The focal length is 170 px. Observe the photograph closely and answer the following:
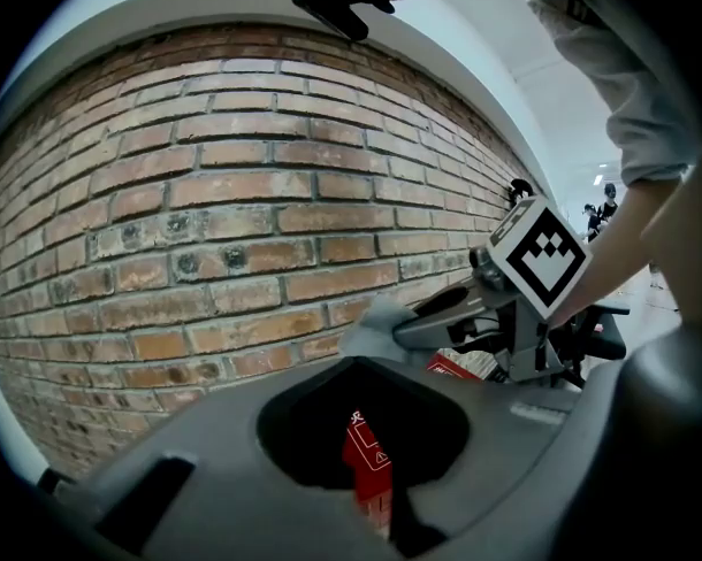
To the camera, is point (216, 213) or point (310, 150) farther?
point (310, 150)

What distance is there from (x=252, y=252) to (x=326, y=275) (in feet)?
0.42

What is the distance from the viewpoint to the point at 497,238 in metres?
0.12

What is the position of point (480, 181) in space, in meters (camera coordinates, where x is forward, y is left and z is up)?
(0.518, -0.497, 0.378)

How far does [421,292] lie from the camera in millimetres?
418

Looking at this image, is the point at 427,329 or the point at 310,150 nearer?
the point at 427,329

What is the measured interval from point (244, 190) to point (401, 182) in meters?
0.32

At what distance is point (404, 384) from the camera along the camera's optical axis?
0.07 metres

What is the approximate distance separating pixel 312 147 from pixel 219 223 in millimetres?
207

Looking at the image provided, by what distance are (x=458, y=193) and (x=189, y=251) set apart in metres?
0.67

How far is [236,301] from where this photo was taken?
24.5cm

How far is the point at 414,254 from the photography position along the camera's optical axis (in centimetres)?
39.5

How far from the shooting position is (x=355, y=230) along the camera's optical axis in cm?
32.1

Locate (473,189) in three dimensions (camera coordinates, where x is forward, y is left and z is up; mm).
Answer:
(495, -434, 321)

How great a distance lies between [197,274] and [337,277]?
23.3 cm

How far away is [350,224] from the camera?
0.31 metres

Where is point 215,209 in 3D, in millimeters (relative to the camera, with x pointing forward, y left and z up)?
(213, 206, 107)

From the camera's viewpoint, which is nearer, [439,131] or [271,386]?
[271,386]

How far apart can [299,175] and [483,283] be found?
0.30m

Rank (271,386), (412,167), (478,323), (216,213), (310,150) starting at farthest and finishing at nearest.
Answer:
1. (412,167)
2. (310,150)
3. (216,213)
4. (478,323)
5. (271,386)

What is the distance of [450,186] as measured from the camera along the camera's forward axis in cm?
43.4

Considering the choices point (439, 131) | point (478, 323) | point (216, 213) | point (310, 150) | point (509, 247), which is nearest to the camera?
point (509, 247)

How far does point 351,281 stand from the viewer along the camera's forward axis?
32.9 centimetres
